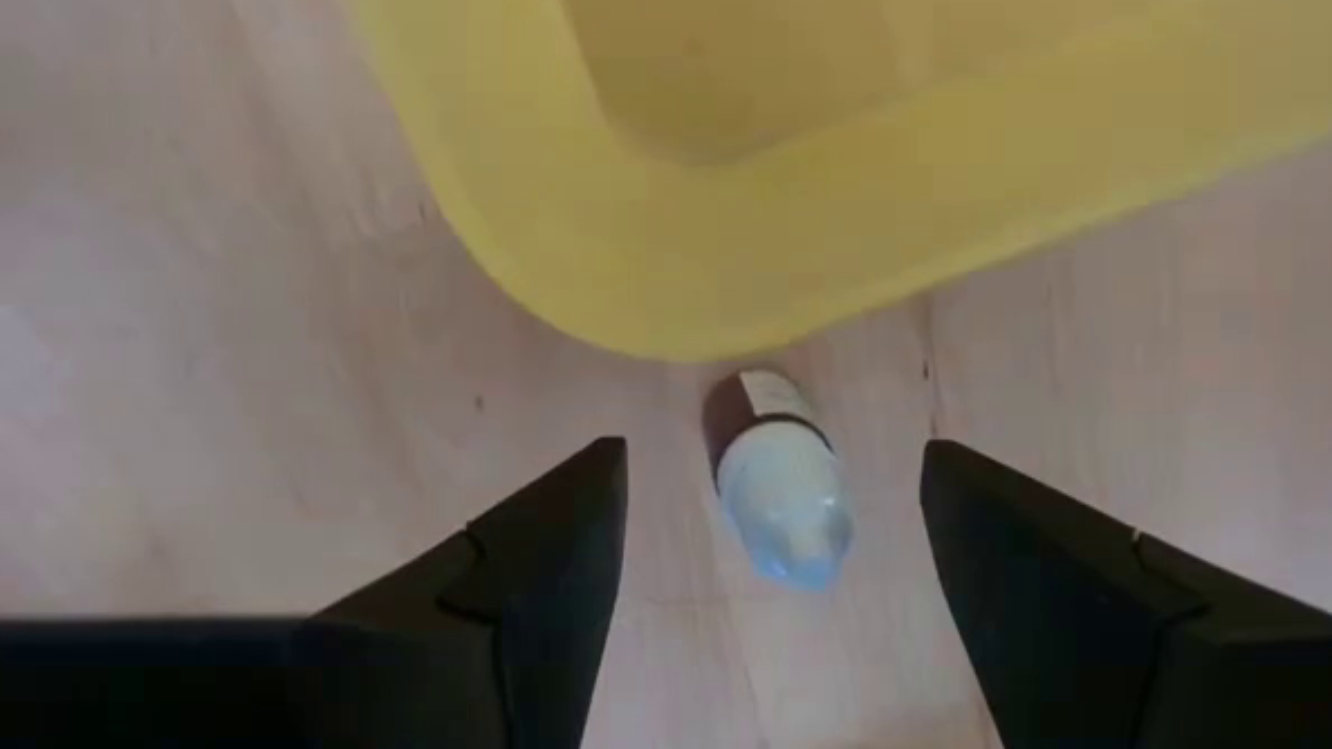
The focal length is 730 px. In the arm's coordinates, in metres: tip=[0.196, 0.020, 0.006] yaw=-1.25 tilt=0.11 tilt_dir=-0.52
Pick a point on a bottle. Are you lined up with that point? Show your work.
Bottle: pixel (781, 487)
Going straight down, the gripper lands at: (783, 471)
Offset right in the picture ~ -0.003 m
Offset up in the picture ~ 0.005 m (measured parallel to the ground, though from here the point appears below the landing spot)
Picture right, in the arm's axes = (cos(yaw), sin(yaw)) = (cos(-1.25), sin(-1.25)) = (0.315, -0.949)
Picture up, in the arm's axes = (-sin(yaw), cos(yaw)) = (0.949, 0.315)
Move = offset right * picture right + offset up * picture up = -0.003 * (0.315, -0.949) + 0.005 * (0.949, 0.315) = (0.004, 0.004) m
Target = tip + move = (0.196, 0.020) + (0.004, 0.004) = (0.200, 0.024) m
Length of the move = sqrt(0.004**2 + 0.004**2) = 0.006 m
Lined up (within 0.02 m)? 0.006 < 0.02, so yes
